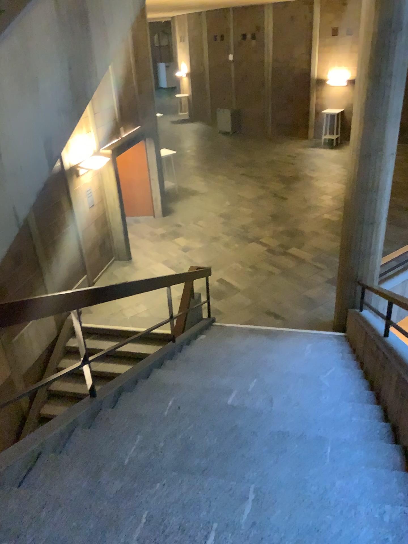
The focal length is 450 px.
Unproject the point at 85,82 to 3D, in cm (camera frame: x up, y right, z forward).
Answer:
(129, -83, 318)

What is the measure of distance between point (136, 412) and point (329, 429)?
1282 mm

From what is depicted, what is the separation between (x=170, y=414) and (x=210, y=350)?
1.85 meters

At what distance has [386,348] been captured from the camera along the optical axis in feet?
11.6

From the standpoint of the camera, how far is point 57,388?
283 cm

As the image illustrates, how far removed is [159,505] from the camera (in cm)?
199

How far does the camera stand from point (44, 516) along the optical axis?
6.17 feet

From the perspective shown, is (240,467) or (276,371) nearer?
(240,467)

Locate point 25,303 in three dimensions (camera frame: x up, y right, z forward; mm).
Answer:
(-189, -890, 2260)

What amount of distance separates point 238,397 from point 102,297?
1335 mm

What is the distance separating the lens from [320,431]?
9.41ft

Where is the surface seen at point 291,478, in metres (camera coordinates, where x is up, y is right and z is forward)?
(-1.06, 0.44, 2.25)

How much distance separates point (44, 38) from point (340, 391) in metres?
3.30

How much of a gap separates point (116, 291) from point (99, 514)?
1.49 metres

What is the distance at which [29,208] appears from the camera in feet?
8.44

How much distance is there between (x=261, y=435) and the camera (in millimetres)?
2768

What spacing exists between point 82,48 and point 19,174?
1220 mm

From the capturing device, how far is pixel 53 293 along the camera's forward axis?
97.8 inches

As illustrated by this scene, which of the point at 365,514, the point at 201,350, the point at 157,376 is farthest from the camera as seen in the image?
the point at 201,350

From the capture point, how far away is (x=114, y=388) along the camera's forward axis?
339cm

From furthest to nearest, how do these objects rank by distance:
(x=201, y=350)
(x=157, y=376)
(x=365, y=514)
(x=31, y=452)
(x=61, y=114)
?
(x=201, y=350), (x=157, y=376), (x=61, y=114), (x=31, y=452), (x=365, y=514)

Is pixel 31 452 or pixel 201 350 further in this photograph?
pixel 201 350

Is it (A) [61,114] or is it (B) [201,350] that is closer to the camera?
(A) [61,114]
